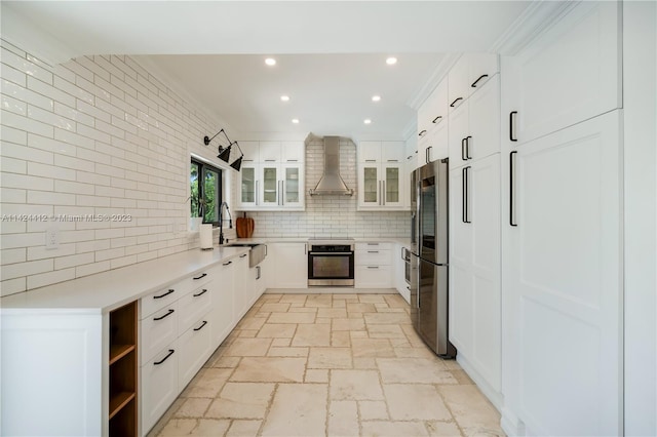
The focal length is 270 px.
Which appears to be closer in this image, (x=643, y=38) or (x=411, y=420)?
(x=643, y=38)

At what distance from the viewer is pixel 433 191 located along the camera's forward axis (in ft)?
7.97

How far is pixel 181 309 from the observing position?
1.78m

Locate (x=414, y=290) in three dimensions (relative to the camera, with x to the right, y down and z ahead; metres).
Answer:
(0.92, 0.78, 2.93)

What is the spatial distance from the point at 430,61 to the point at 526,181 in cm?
150

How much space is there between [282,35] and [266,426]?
2.24 metres

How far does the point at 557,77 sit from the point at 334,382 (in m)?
2.28

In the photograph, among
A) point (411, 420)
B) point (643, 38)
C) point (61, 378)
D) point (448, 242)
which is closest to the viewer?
point (643, 38)

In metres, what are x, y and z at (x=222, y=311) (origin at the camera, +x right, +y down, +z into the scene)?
(-0.99, 0.86, 2.52)

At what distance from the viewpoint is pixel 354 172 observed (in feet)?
16.3

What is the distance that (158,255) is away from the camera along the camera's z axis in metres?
2.42

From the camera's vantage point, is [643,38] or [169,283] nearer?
[643,38]

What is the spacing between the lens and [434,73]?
2.50 m

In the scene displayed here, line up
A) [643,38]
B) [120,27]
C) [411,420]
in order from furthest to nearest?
1. [411,420]
2. [120,27]
3. [643,38]

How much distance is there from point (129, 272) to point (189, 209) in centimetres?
123

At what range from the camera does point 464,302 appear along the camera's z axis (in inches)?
83.1

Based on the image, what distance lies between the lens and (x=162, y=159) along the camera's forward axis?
2.53 meters

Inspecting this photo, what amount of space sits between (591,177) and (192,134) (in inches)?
133

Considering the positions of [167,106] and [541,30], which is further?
[167,106]

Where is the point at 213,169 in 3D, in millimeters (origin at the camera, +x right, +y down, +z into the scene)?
(-1715, -724, 4027)

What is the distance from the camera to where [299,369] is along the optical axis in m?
2.21

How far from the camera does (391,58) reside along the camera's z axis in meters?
2.32

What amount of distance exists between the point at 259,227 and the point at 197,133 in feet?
7.03
